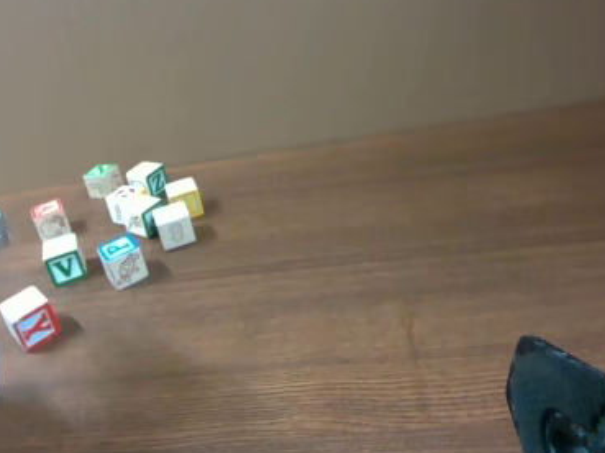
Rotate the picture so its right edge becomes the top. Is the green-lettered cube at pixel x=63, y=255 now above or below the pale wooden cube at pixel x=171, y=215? below
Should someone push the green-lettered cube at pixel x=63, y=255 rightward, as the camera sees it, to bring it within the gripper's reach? yes
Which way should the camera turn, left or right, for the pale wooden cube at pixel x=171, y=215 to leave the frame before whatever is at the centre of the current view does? right
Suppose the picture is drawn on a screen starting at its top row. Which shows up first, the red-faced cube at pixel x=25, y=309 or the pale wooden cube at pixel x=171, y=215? the pale wooden cube
